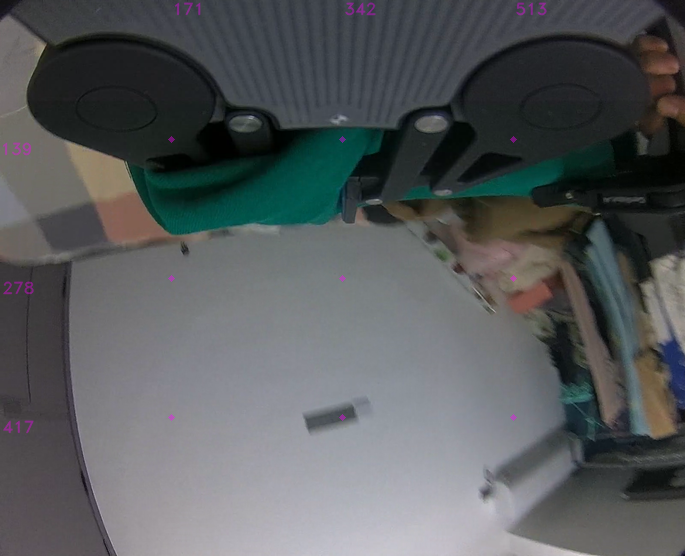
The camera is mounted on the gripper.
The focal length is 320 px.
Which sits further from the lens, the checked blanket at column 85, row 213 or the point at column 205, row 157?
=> The checked blanket at column 85, row 213 is the more distant one.
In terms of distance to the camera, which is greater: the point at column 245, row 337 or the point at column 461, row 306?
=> The point at column 461, row 306 is more distant.
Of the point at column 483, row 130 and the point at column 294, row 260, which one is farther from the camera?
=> The point at column 294, row 260 sits farther back.
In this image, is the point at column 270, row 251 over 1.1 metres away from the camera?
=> Yes.
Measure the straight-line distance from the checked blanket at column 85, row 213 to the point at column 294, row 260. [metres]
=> Close to 1.34 metres.
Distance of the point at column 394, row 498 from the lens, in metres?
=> The camera is 1.45 metres from the point at column 394, row 498.
